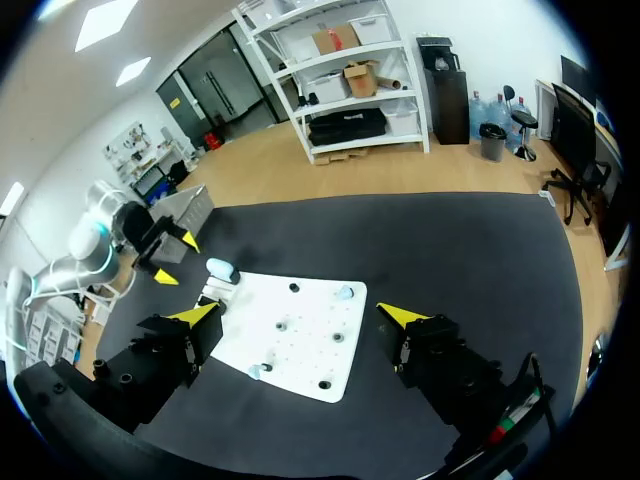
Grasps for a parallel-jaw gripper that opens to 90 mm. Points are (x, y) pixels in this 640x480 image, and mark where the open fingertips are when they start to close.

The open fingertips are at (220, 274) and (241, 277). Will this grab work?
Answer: No

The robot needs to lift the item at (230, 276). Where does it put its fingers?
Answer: [[220, 285], [232, 263]]

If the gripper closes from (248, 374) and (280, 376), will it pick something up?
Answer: Yes

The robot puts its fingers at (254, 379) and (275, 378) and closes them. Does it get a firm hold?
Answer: Yes

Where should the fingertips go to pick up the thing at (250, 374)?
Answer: [[246, 374], [283, 372]]

